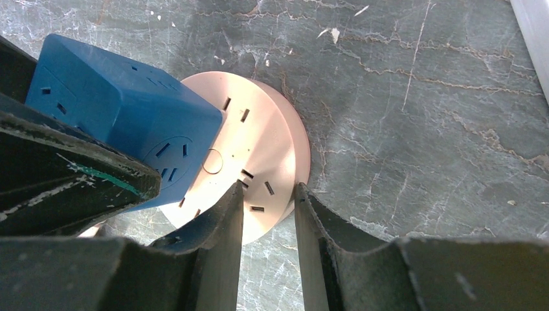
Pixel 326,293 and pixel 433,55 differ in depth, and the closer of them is pixel 326,293.
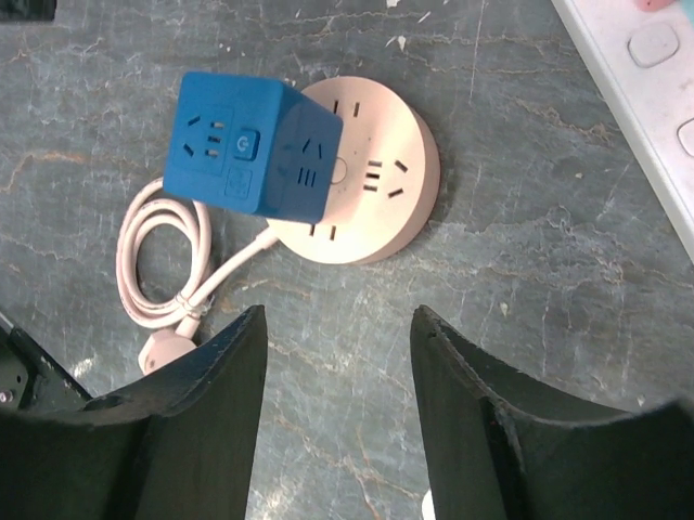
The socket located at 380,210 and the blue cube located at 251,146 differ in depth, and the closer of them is the blue cube.
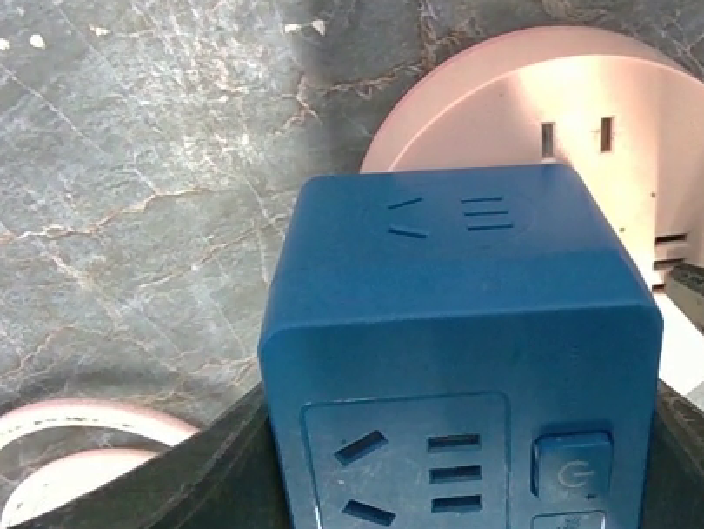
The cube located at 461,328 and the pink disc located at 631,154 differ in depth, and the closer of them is the cube.
